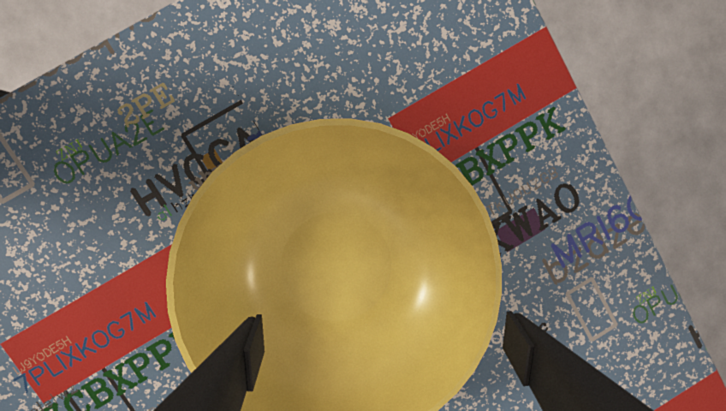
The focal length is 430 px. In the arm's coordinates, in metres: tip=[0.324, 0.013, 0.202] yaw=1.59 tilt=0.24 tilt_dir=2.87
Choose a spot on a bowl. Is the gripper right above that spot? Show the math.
Bowl: at (339, 269)
Where the gripper would land: (353, 253)
Gap right in the image ≈ -0.007 m
Gap up in the image ≈ -0.009 m
Image right, in the arm's axes = (cos(yaw), sin(yaw)) = (cos(1.59), sin(1.59)) = (-0.019, 1.000)
Image up, in the arm's axes = (-sin(yaw), cos(yaw)) = (-1.000, -0.019)
Move = gap right * image right + gap up * image up = -0.007 * (-0.019, 1.000) + (-0.009) * (-1.000, -0.019) = (0.009, -0.007) m
Goal = tip + move = (0.324, 0.013) + (0.009, -0.007) = (0.333, 0.006) m
Distance to move = sqrt(0.009^2 + (-0.007)^2) = 0.011 m
Lined up (within 0.02 m)? 0.011 < 0.02, so yes
